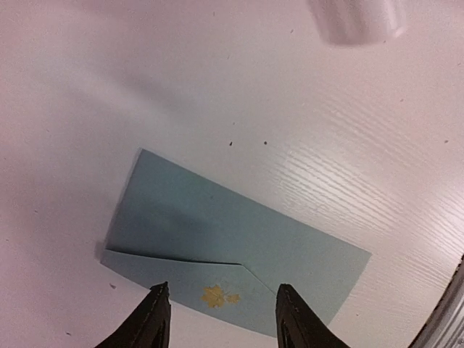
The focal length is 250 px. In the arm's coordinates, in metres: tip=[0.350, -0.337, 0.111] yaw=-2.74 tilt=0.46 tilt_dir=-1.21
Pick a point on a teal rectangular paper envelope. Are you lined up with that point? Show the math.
Teal rectangular paper envelope: at (225, 250)
Where the gripper would land: (223, 237)
Error right in the picture ≈ 0.002 m
Error up in the picture ≈ -0.012 m
Picture right, in the arm's axes = (cos(yaw), sin(yaw)) = (cos(-2.74), sin(-2.74)) = (-0.920, -0.391)
Picture up, in the arm's axes = (-sin(yaw), cos(yaw)) = (0.391, -0.920)
Move = error right · picture right + error up · picture up = 0.002 · (-0.920, -0.391) + (-0.012) · (0.391, -0.920) = (-0.007, 0.010) m
Target = tip + move = (0.350, -0.337) + (-0.007, 0.010) = (0.343, -0.327) m
Distance to move = √((-0.007)² + 0.010²) = 0.012 m
Lined up (within 0.02 m)? 0.012 < 0.02, so yes
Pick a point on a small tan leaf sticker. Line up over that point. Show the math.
Small tan leaf sticker: at (233, 299)
Where the gripper would land: (223, 237)
Error right in the picture ≈ 0.009 m
Error up in the picture ≈ -0.059 m
Picture right, in the arm's axes = (cos(yaw), sin(yaw)) = (cos(-2.74), sin(-2.74)) = (-0.920, -0.391)
Picture up, in the arm's axes = (-sin(yaw), cos(yaw)) = (0.391, -0.920)
Move = error right · picture right + error up · picture up = 0.009 · (-0.920, -0.391) + (-0.059) · (0.391, -0.920) = (-0.031, 0.051) m
Target = tip + move = (0.350, -0.337) + (-0.031, 0.051) = (0.319, -0.286) m
Distance to move = √((-0.031)² + 0.051²) = 0.060 m
Already lined up (within 0.02 m)? 0.060 ≥ 0.02, so no
